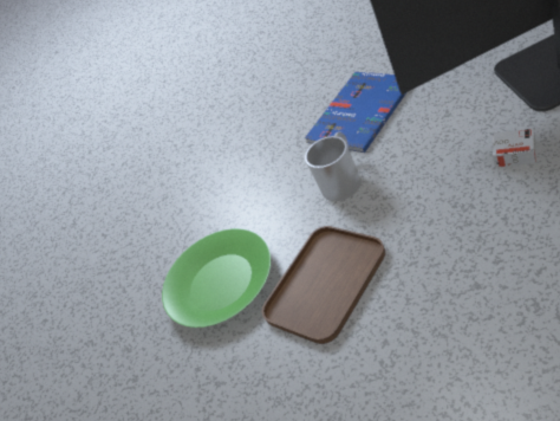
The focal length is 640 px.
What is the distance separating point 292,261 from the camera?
41.04 inches

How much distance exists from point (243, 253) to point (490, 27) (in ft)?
1.795

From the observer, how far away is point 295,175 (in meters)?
1.205

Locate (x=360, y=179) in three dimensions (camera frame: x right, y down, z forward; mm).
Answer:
(141, -55, 1125)

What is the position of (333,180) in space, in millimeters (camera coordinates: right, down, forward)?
(90, -50, 1080)

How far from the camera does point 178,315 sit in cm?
105.6

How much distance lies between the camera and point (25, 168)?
1.635 metres

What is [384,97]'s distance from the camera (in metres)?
1.238

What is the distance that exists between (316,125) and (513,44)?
1.312 feet

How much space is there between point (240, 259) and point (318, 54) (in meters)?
0.577

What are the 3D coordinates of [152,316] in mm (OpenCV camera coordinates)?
(-218, 182, 1104)

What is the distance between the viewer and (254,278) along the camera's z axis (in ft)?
3.475

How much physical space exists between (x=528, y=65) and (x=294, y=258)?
1.781 feet

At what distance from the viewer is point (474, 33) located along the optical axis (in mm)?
1030

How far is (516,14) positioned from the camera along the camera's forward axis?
102.7cm

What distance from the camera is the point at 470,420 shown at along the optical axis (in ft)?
2.538
